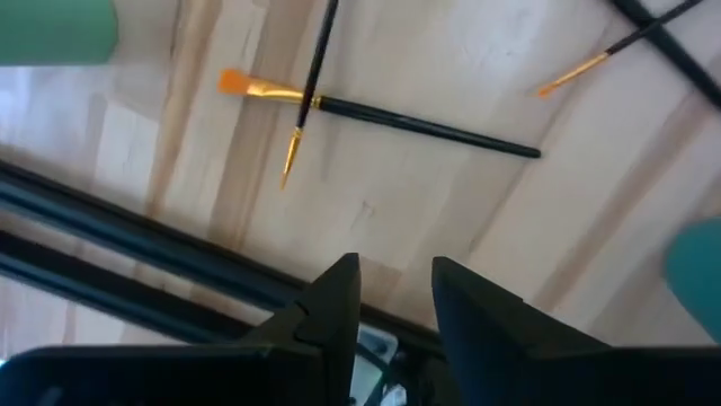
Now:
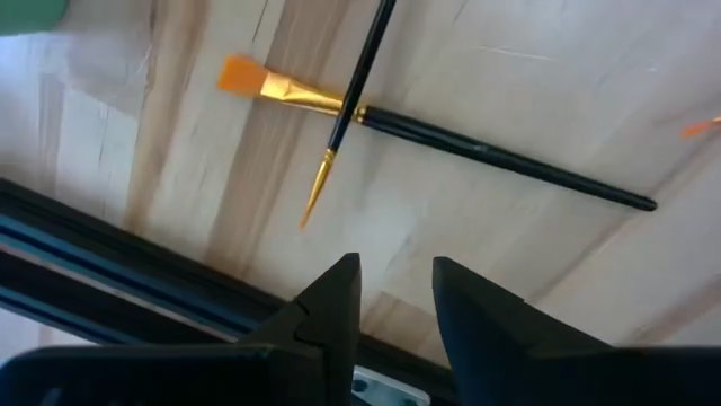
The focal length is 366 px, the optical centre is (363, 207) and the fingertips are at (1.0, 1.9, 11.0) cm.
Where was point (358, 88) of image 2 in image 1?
[315, 83]
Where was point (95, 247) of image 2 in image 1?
[121, 228]
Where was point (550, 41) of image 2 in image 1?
[441, 37]
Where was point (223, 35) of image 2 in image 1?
[220, 55]
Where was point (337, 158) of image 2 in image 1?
[303, 134]
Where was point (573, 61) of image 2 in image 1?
[460, 51]
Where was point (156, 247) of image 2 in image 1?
[169, 228]
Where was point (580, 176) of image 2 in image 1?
[483, 136]
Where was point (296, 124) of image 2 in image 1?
[274, 115]
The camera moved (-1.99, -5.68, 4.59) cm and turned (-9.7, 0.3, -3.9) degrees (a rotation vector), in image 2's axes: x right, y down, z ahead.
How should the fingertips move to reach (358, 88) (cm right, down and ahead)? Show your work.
In image 1: (315, 83)
Lens distortion: small
Corrected for the turn = (315, 83) rotated by (9.7, -0.3, 3.9) degrees = (321, 5)
Disparity in y = 5 − 88 = -83 px
Pixels from centre = 5 − 207 = -202 px
Depth = (focal length × move down − pixels from centre × move ahead) / disparity = (366 × (-5.68) − (-202) × 4.59) / (-83) = (-2078.88 − (-927.18)) / (-83) = -1151.7 / (-83) = 13.9 cm
Right of the camera = (x − centre x) × depth / focal length = (358 − 363) × 13.9 / 366 = -0.2 cm
Down from the camera = (y − centre y) × depth / focal length = (88 − 207) × 13.9 / 366 = -4.5 cm
Offset = (right, down, depth) − fingertips = (-0.2, -4.5, 13.9) − (1.0, 1.9, 11.0) = (-1.2, -6.4, 2.9) cm
If I closed now, would that point be between the fingertips? no
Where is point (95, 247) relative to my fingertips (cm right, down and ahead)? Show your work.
In image 1: (121, 228)
Lens distortion: small
Corrected for the turn = (121, 228) rotated by (9.7, -0.3, 3.9) degrees = (117, 149)
Disparity in y = 149 − 247 = -98 px
Pixels from centre = 149 − 207 = -58 px
Depth = (focal length × move down − pixels from centre × move ahead) / disparity = (366 × (-5.68) − (-58) × 4.59) / (-98) = (-2078.88 − (-266.22)) / (-98) = -1812.66 / (-98) = 18.5 cm
Right of the camera ≈ -13.8 cm
Down from the camera ≈ 2.1 cm
Offset = (right, down, depth) − fingertips = (-13.8, 2.1, 18.5) − (1.0, 1.9, 11.0) = (-14.8, 0.2, 7.5) cm
If I closed now, would that point be between the fingertips? no
